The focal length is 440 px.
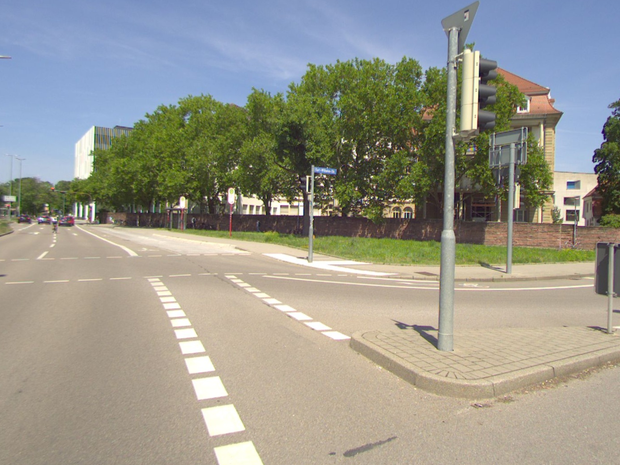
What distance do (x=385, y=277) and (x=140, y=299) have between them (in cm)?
761

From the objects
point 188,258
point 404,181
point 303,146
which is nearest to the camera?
point 188,258

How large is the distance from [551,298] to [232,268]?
28.2ft

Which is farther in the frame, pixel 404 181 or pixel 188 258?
pixel 404 181

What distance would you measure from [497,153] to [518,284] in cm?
582

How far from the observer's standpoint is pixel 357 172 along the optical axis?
48461 millimetres

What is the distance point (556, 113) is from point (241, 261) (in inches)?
1971

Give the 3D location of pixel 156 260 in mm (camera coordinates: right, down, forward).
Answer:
(-5146, 903, 15239)

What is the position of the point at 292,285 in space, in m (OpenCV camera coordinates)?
(-0.41, 1.19, 10.54)

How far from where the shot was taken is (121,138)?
212ft

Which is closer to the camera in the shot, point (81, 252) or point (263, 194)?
point (81, 252)

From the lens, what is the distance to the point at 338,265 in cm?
1574

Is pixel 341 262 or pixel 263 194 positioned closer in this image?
pixel 341 262

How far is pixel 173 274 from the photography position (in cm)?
1193

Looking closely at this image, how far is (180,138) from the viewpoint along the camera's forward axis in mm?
58587

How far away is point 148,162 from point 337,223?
2836 centimetres

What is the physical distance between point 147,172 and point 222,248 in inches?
2001

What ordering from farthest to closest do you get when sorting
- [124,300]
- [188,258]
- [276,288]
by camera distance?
[188,258] > [276,288] > [124,300]

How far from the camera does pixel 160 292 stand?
925 cm

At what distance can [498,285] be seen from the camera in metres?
12.7

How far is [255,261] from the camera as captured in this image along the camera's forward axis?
1571cm

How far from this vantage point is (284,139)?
94.4 ft

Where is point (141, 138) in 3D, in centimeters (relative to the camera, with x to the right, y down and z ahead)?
(-2423, -1302, 6533)
